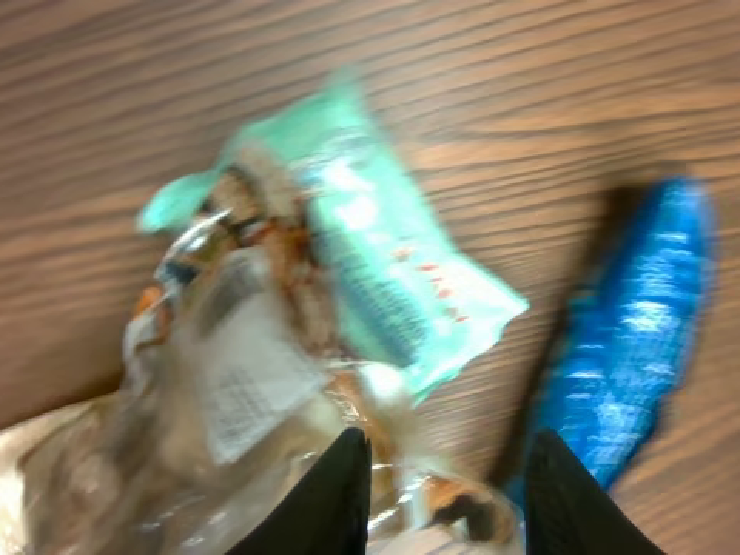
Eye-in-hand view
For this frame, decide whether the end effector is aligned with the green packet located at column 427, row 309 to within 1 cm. No
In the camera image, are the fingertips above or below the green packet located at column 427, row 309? Below
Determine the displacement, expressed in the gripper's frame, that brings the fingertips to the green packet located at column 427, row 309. 0.5 cm left, 2.2 cm down, 9.6 cm forward
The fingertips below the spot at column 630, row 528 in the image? No
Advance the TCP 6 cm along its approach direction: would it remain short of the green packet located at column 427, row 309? Yes
